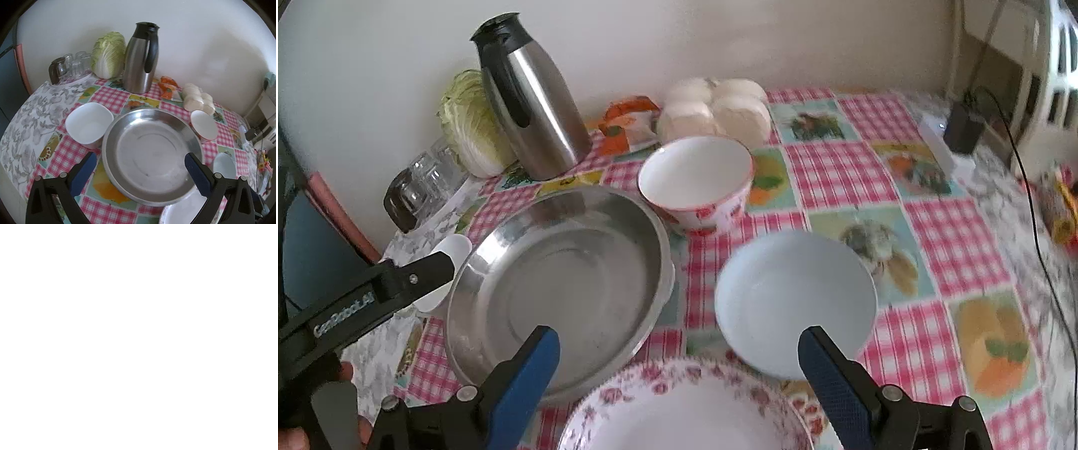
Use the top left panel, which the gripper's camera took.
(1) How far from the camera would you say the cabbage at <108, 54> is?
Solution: Roughly 0.322 metres
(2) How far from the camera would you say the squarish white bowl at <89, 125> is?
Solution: Roughly 0.274 metres
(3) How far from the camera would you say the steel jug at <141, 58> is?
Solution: Roughly 0.307 metres
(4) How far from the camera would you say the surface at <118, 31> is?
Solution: Roughly 0.372 metres
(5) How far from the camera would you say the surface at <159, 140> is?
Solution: Roughly 0.261 metres
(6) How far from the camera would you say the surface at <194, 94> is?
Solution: Roughly 0.351 metres
